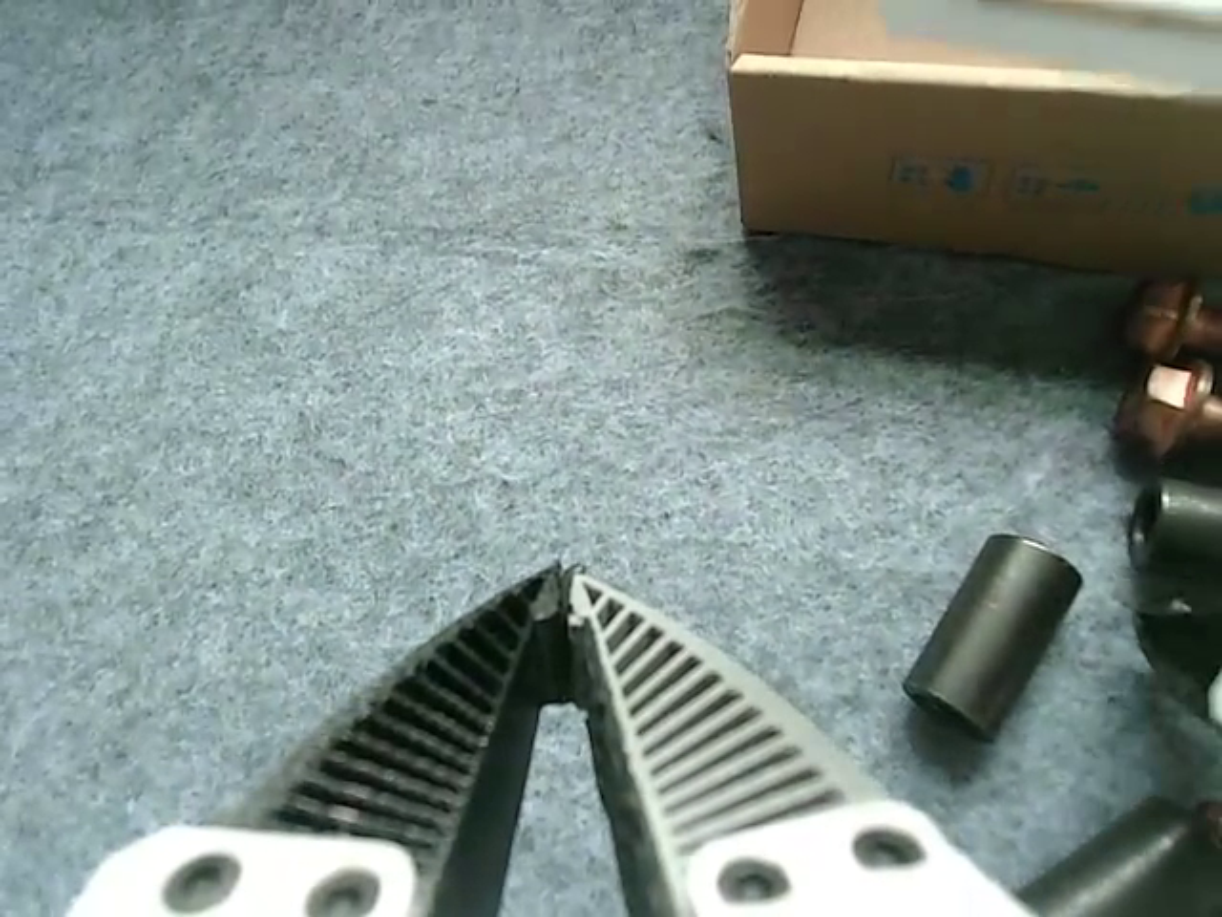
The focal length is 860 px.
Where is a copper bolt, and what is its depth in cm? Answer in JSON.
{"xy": [1169, 323], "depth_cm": 16.5}
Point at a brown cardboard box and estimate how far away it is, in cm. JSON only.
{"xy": [871, 134], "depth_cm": 16.7}
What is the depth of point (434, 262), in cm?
22.6
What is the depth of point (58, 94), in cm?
28.5
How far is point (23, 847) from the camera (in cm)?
18.8
